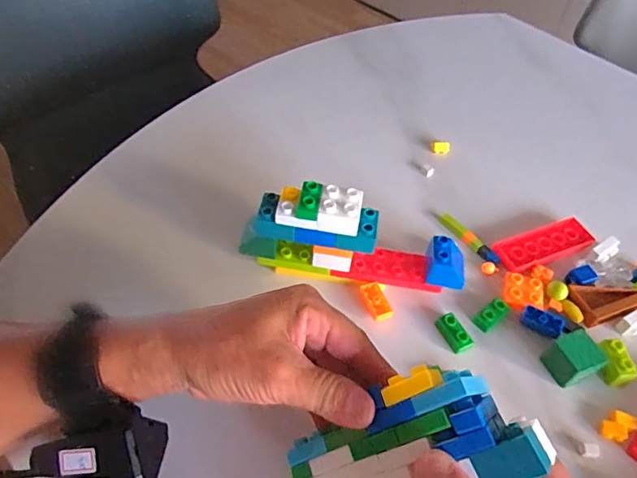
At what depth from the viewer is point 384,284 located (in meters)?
0.427

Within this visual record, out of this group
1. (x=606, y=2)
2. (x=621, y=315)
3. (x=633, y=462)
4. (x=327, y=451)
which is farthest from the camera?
(x=606, y=2)

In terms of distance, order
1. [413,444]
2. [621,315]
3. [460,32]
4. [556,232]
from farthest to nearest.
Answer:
1. [460,32]
2. [556,232]
3. [621,315]
4. [413,444]

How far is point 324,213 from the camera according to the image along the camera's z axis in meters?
0.374

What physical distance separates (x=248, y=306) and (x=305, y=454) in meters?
0.097

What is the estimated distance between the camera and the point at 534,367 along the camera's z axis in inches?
15.70

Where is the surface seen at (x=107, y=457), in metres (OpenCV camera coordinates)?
(-0.121, 0.125, 0.287)

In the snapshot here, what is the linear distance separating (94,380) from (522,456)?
235mm

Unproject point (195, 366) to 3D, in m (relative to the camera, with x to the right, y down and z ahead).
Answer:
(-0.068, 0.071, 0.278)

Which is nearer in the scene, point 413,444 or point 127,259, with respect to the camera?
point 413,444

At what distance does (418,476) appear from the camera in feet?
0.834

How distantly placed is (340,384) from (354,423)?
2.2 cm

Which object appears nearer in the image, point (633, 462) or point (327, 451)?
point (327, 451)

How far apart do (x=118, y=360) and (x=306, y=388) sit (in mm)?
110

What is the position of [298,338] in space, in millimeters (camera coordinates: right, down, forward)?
(-12, 58, 294)

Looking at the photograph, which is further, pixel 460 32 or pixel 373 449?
pixel 460 32

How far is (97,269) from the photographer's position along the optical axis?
1.472 ft

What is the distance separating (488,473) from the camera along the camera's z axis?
24.6 cm

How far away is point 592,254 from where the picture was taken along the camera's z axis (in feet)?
1.522

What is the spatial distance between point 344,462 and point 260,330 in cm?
9.0

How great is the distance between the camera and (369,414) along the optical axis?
0.276 meters

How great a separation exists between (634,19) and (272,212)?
98.0 centimetres

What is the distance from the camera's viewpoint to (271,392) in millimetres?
273
